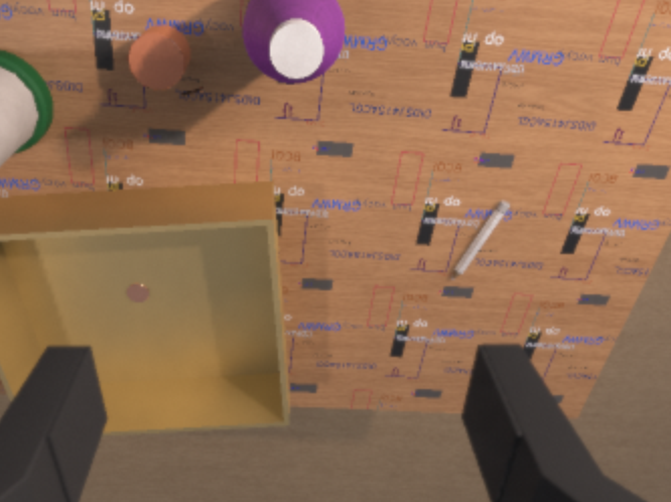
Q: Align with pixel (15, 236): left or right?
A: left
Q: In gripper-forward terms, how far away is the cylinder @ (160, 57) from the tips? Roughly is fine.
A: 38 centimeters
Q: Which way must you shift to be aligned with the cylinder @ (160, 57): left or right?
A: left
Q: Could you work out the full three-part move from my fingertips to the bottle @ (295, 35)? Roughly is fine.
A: right by 1 centimeter; up by 2 centimeters; forward by 24 centimeters
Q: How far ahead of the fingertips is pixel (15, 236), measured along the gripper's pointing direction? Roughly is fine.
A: 34 centimeters
